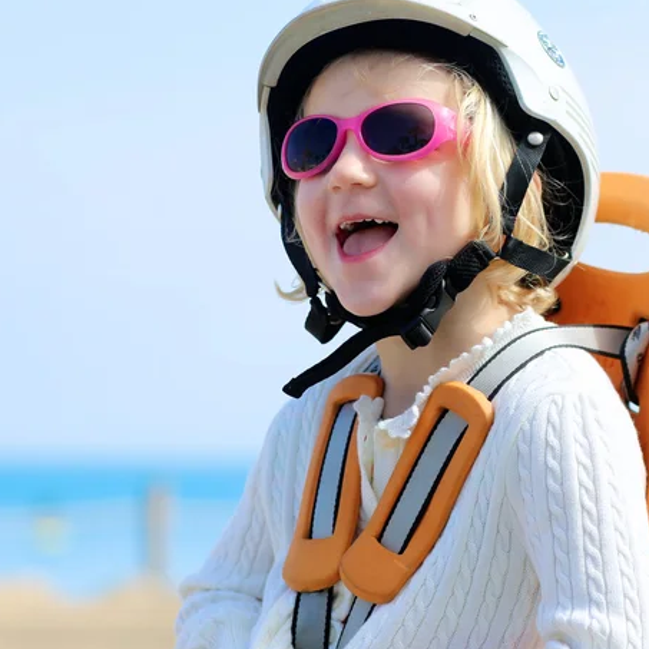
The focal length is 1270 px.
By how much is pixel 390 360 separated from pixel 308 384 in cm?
19

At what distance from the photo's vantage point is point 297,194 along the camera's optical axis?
9.20 feet

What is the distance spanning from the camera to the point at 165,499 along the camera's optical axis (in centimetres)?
1765

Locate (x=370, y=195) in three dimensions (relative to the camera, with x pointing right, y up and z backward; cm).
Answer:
(9, 26, -262)

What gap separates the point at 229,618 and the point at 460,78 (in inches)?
50.1

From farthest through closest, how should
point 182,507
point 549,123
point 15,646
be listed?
point 182,507 → point 15,646 → point 549,123

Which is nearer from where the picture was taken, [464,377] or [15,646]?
[464,377]

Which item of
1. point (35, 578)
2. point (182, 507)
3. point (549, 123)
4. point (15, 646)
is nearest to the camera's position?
point (549, 123)

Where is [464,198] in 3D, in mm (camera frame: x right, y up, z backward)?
(291, 261, -2641)

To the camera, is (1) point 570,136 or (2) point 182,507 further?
(2) point 182,507

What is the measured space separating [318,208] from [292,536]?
733mm

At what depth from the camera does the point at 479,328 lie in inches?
108

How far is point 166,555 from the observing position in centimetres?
1753

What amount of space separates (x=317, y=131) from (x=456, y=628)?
1062mm

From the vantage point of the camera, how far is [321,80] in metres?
2.78

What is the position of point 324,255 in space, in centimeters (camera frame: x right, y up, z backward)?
(0, 15, -271)

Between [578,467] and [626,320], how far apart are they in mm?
772

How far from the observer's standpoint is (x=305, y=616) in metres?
2.62

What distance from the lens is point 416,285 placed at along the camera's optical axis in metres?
2.62

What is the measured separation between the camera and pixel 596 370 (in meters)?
2.54

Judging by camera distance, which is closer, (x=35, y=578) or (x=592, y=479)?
(x=592, y=479)

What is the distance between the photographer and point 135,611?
12.8m

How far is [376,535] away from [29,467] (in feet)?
219
